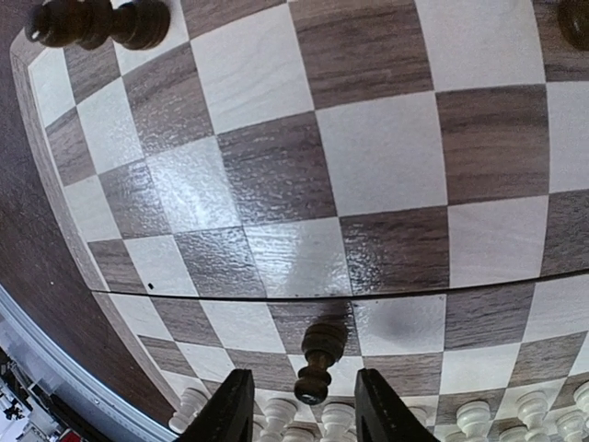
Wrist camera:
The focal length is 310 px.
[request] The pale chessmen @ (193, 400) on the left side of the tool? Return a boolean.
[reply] true
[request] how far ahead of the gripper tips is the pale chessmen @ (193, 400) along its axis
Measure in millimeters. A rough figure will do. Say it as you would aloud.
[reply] thirty-eight millimetres
